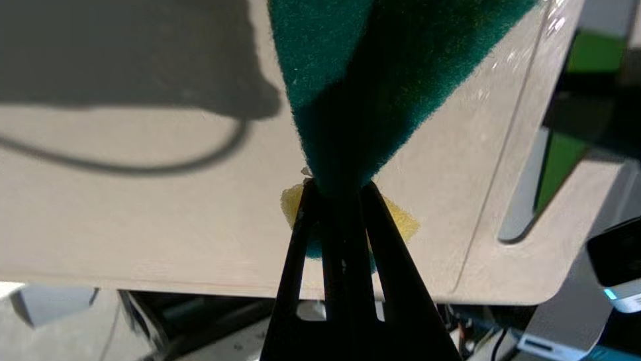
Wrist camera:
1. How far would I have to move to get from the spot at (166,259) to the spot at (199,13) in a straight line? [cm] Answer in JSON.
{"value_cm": 14.6}
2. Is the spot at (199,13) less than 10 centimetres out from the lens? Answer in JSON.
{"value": false}
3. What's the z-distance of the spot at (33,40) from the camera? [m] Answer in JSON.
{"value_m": 0.182}
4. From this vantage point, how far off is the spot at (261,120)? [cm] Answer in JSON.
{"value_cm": 20.8}
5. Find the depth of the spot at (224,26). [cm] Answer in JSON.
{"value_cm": 18.3}
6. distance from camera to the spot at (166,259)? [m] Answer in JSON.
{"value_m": 0.256}
